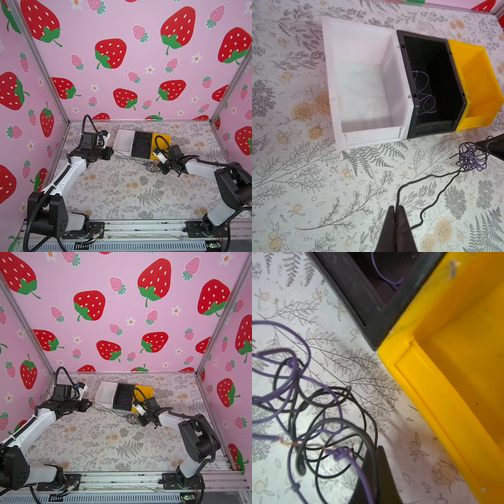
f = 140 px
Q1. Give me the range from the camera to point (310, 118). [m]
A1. 0.254 m

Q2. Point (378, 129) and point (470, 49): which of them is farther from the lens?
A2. Point (470, 49)

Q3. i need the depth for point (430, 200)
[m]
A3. 0.257 m

